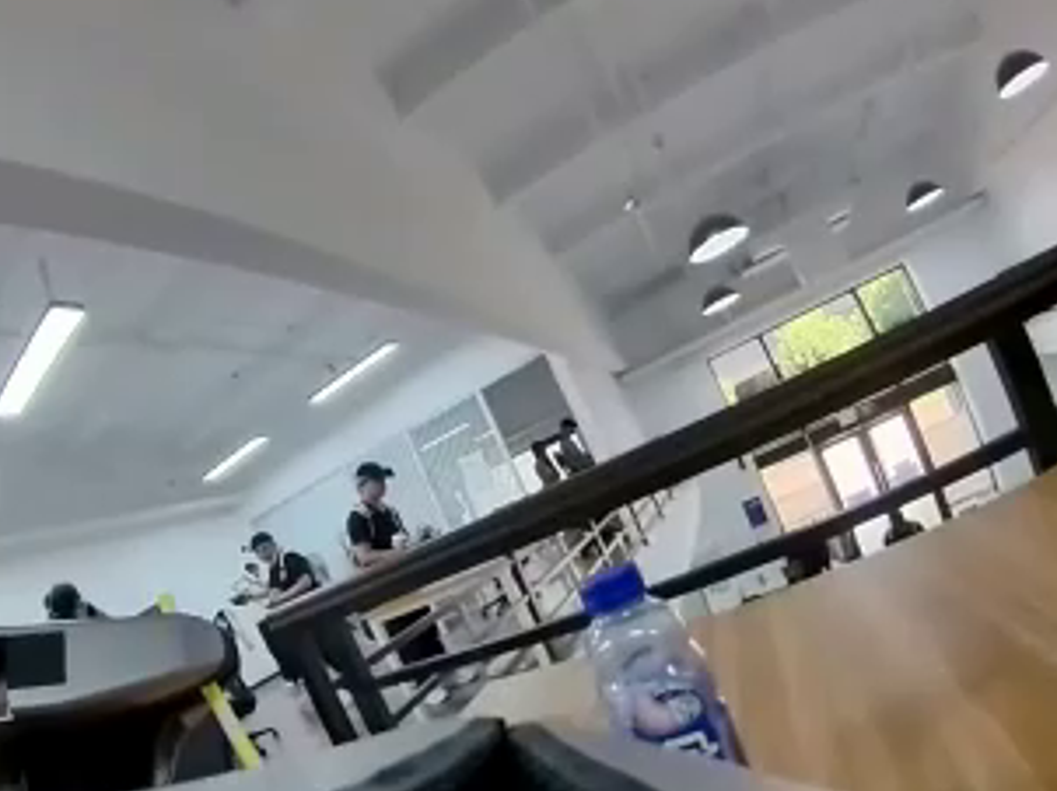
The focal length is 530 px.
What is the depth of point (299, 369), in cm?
572.0
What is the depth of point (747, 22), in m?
3.31
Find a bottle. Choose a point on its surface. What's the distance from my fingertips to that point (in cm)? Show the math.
Where the fingertips would meet: at (458, 712), depth ≈ 10.7 cm
Bottle: at (649, 673), depth ≈ 27.9 cm
Ahead = object depth - fingertip depth = 27.9 - 10.7 = 17.2 cm
Right of the fingertips ≈ 9.5 cm
Down from the fingertips ≈ 6.5 cm
Straight-line distance = sqrt(ahead^2 + right^2 + down^2) = sqrt(17.2^2 + 9.5^2 + 6.5^2) = 20.7 cm
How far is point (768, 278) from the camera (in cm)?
624.9
